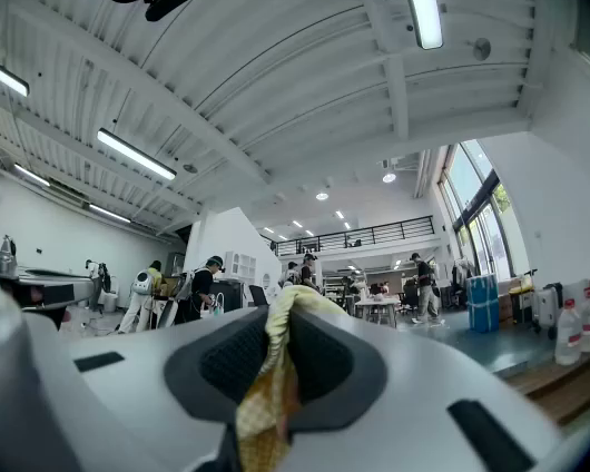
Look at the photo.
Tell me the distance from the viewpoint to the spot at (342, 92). 1.34 metres
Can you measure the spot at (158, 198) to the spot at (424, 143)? 4.97 metres
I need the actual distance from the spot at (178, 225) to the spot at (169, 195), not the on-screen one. 1.45 metres
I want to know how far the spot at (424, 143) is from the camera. 1.55 metres
